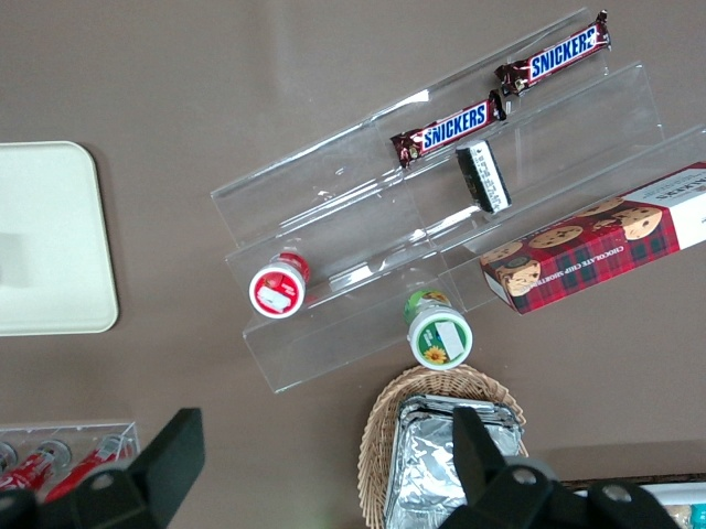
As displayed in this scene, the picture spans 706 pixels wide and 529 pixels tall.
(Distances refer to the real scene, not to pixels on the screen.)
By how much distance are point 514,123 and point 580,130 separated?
0.280ft

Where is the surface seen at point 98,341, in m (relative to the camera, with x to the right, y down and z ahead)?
(-0.364, 0.112, 0.614)

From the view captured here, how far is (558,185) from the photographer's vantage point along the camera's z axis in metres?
0.56

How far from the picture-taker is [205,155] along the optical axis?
55.3 centimetres

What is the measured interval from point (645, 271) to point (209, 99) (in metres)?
0.60

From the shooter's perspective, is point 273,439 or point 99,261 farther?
point 273,439

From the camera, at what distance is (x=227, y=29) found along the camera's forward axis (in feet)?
1.72

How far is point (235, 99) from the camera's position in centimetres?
53.9

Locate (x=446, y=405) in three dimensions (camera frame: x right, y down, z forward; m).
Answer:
(0.113, 0.188, 0.571)

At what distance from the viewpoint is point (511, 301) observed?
0.38m

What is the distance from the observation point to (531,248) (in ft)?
1.31

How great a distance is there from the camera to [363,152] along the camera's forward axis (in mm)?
546

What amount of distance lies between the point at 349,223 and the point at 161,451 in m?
0.46

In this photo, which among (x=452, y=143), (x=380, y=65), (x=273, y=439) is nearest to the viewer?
(x=452, y=143)

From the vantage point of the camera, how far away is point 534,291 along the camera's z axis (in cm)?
36.7

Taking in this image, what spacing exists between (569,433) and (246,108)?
2.078 feet

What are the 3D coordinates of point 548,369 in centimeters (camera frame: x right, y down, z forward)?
(26.6, 15.3, 61.8)

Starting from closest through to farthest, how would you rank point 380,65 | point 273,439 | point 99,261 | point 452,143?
point 452,143 < point 380,65 < point 99,261 < point 273,439

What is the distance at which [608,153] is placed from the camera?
547 mm

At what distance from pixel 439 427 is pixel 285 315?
270 millimetres

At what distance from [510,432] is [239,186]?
46.1 centimetres

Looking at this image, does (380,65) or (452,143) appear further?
(380,65)

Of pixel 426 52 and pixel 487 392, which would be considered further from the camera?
pixel 487 392
